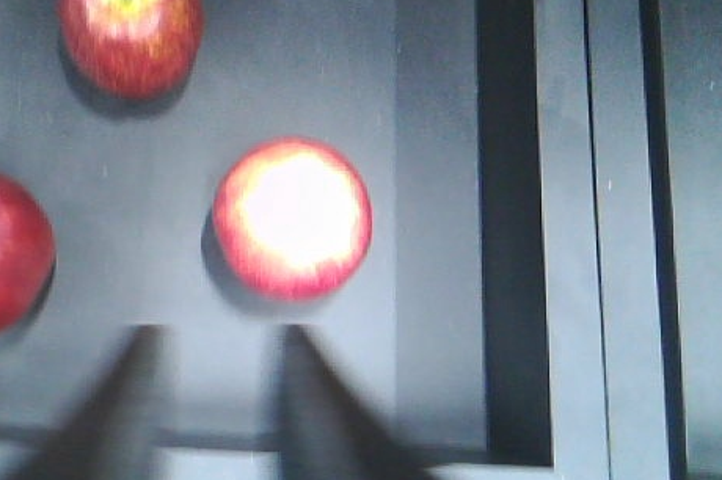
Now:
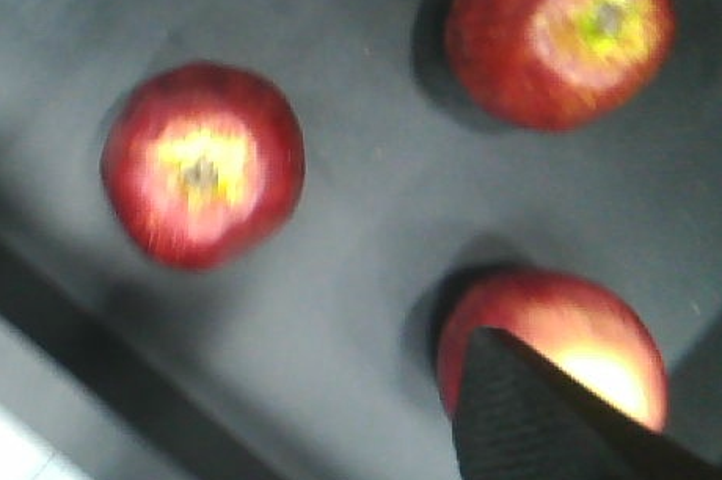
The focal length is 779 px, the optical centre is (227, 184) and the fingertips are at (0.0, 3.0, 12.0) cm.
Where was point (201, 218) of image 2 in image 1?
out of view
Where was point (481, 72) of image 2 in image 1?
[100, 71]
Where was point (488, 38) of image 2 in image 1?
[83, 47]
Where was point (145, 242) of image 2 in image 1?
out of view
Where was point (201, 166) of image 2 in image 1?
out of view
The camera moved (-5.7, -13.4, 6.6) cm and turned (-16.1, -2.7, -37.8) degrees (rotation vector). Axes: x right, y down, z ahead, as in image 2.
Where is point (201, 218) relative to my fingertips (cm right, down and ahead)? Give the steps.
Match in image 1: out of view, so can't triangulate
Estimated depth ≈ 26.1 cm
Right of the camera = (x − centre x) × depth / focal length = (201 − 227) × 26.1 / 779 = -0.9 cm
Down from the camera = (y − centre y) × depth / focal length = (218 − 184) × 26.1 / 779 = 1.1 cm
Offset = (right, down, depth) − fingertips = (-0.9, 1.1, 26.1) − (0.0, 3.0, 12.0) = (-0.9, -1.9, 14.1) cm
Would closing now pinch that exact spot? no
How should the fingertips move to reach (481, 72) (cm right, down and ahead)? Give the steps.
Match in image 1: (100, 71)
Lens distortion: small
Without the rotation = (100, 71) rotated by (16.1, 2.7, 37.8) degrees = (304, -201)
Parallax in y = -201 − 72 = -273 px
Pixels from centre = -201 − 184 = -385 px
Depth = (focal length × move down − pixels from centre × move ahead) / parallax = (779 × (-13.4) − (-385) × 6.6) / (-273) = (-10438.6 − (-2541)) / (-273) = -7897.6 / (-273) = 28.9 cm
Right of the camera = (x − centre x) × depth / focal length = (481 − 227) × 28.9 / 779 = 9.4 cm
Down from the camera = (y − centre y) × depth / focal length = (72 − 184) × 28.9 / 779 = -4.2 cm
Offset = (right, down, depth) − fingertips = (9.4, -4.2, 28.9) − (0.0, 3.0, 12.0) = (9.4, -7.2, 16.9) cm
Would closing now pinch that exact spot? no
